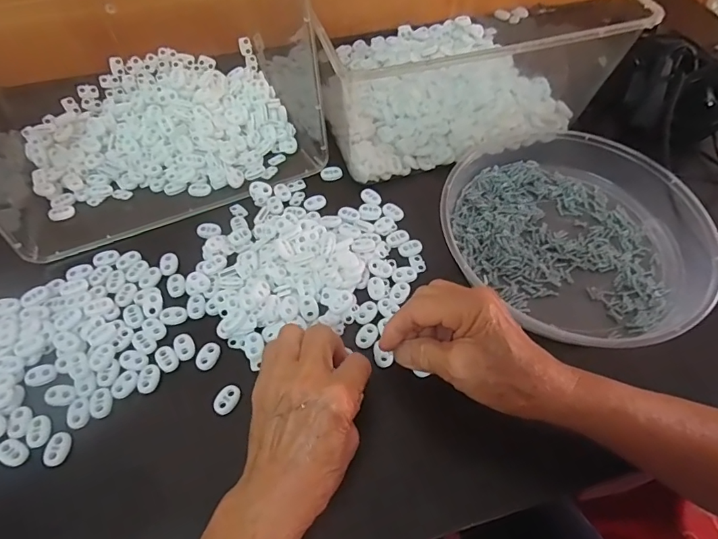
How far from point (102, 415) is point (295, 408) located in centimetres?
16.7

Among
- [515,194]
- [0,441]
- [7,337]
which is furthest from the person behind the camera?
[515,194]

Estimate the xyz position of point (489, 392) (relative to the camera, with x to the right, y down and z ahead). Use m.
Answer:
(0.079, 0.074, 0.281)

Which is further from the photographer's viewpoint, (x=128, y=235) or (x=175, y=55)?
(x=175, y=55)

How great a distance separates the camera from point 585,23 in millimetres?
686

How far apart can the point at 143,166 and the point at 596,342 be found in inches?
17.69

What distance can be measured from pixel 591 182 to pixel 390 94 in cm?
23.7

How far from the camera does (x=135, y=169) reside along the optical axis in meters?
0.47

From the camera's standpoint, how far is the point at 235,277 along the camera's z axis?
39.7cm

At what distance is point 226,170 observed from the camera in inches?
18.33

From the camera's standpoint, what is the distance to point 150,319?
0.38 m

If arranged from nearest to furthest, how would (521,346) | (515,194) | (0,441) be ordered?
(521,346), (0,441), (515,194)

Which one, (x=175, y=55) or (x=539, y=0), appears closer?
(x=175, y=55)

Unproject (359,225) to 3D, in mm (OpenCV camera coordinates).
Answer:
(0, -43, 441)

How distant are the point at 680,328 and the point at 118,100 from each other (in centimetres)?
56.3

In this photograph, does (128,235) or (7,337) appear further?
(128,235)

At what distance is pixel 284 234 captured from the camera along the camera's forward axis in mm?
420

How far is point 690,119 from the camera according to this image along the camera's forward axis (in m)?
0.52

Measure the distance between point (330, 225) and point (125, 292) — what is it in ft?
0.63

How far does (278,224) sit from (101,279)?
0.534ft

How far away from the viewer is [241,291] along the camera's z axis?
0.39m

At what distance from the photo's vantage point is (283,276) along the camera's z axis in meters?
0.40

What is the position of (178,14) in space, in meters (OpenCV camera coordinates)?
(-0.228, -0.321, 0.571)
